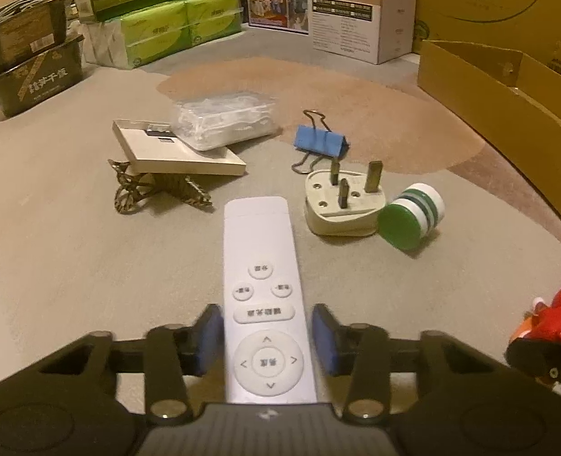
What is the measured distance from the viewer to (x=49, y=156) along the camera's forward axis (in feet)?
0.985

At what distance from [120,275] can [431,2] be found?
0.583 meters

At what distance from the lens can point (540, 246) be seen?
19.5 cm

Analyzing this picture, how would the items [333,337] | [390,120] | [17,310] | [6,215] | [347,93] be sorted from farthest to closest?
[347,93], [390,120], [6,215], [17,310], [333,337]

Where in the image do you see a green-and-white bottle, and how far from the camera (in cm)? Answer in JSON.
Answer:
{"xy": [411, 215], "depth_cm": 18.2}

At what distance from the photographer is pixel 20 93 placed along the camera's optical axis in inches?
15.85

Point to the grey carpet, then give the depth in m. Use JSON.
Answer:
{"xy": [51, 237], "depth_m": 0.214}

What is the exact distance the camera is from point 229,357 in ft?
0.425

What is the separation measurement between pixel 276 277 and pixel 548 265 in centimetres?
19.5

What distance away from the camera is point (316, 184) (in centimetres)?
21.6

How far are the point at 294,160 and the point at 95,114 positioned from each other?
10.98 inches

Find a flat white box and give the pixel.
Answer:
(178, 151)

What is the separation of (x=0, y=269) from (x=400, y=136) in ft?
1.190

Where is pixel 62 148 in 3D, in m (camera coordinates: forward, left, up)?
(0.308, 0.239, 0.088)

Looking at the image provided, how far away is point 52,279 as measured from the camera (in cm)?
18.7

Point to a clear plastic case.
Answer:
(227,120)

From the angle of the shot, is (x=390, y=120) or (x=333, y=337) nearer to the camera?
(x=333, y=337)

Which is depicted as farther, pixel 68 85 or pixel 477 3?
pixel 68 85

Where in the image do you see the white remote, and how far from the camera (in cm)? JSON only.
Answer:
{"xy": [261, 251], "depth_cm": 16.9}

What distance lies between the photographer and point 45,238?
0.214 metres

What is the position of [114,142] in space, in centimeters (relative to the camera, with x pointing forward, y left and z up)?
(30.6, 16.8, 8.8)

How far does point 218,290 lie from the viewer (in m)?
0.182
